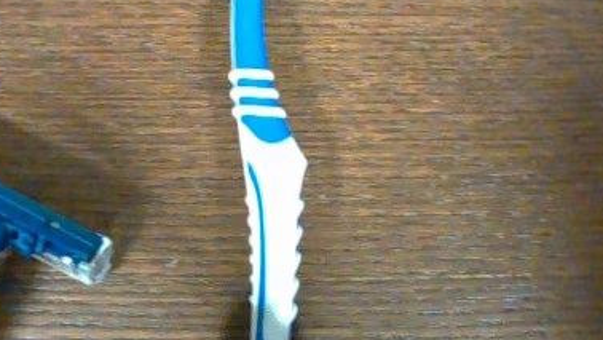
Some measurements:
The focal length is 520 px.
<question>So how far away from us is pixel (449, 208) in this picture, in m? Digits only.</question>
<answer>0.105</answer>
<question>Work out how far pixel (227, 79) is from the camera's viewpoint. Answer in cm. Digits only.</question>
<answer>10.5</answer>
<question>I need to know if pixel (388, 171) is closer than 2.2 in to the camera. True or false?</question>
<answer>False.</answer>
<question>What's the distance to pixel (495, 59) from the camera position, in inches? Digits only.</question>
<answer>4.3</answer>
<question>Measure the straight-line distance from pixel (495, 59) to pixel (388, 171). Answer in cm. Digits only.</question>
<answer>3.1</answer>
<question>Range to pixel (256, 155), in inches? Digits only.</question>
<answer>3.6</answer>
